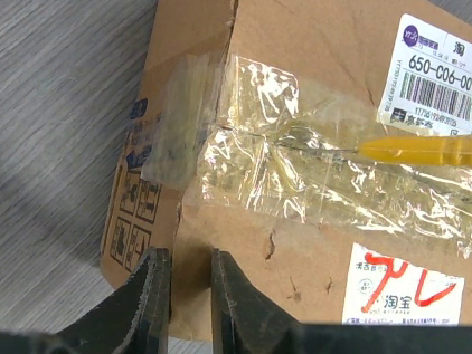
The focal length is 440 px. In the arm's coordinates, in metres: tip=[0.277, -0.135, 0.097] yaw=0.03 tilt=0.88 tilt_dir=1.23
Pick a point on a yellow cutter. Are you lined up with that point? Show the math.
Yellow cutter: pixel (455, 146)
Spot straight below the gripper: (189, 258)
Gap right in the picture ≈ 0.052 m
Gap up in the picture ≈ 0.036 m
Picture right, in the arm's axes = (cos(yaw), sin(yaw)) = (cos(0.03), sin(0.03)) = (1.000, 0.030)
Picture up, in the arm's axes = (-sin(yaw), cos(yaw)) = (-0.030, 1.000)
Move = gap right × picture right + gap up × picture up = 0.052 × (1.000, 0.030) + 0.036 × (-0.030, 1.000) = (0.051, 0.038) m
New position = tip + move = (0.277, -0.135) + (0.051, 0.038) = (0.328, -0.097) m
Length of the move = √(0.051² + 0.038²) = 0.064 m
Lined up (within 0.02 m)? 0.064 ≥ 0.02, so no
